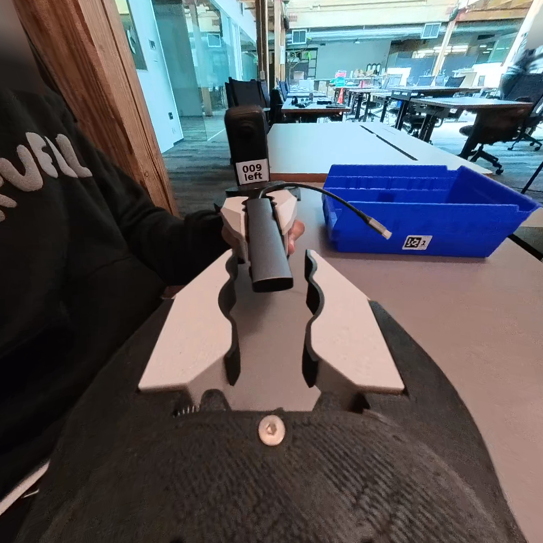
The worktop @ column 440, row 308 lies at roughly 319 millimeters from the camera.
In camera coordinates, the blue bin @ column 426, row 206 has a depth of 345 millimeters.
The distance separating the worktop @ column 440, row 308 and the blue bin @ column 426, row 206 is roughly 153 millimeters.
